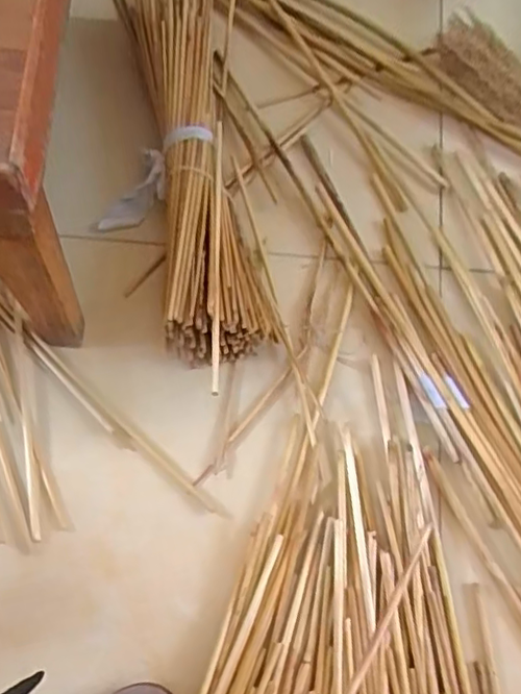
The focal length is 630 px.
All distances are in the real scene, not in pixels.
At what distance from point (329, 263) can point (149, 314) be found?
0.649ft

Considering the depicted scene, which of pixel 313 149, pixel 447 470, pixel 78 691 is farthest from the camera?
pixel 313 149

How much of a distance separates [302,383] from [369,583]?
20.9cm

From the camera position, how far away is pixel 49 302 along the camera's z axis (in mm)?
570

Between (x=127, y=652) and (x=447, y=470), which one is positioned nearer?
(x=127, y=652)

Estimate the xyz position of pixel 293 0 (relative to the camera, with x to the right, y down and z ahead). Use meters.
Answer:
(0.037, -0.387, 0.888)

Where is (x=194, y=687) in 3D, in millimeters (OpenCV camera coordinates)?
(-56, 286, 474)

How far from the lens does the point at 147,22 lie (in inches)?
31.34

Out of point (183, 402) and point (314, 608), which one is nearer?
point (314, 608)

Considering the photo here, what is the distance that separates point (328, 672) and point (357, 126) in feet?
1.98

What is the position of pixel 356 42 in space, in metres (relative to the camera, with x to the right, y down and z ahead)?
(0.111, -0.336, 0.870)

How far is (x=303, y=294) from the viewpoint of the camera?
2.249ft

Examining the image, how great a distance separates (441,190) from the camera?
0.76 m

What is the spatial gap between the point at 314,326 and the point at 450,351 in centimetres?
13.9

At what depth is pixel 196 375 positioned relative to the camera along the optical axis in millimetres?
641

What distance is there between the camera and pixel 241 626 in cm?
49.9

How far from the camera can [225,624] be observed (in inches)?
19.75

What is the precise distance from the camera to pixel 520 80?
2.593 feet

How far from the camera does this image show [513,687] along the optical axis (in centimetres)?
50.3

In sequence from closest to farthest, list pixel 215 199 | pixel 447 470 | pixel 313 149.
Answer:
pixel 447 470, pixel 215 199, pixel 313 149

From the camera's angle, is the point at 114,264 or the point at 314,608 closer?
the point at 314,608

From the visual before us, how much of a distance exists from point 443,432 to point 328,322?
0.530 feet

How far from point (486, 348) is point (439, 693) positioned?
33.9 cm
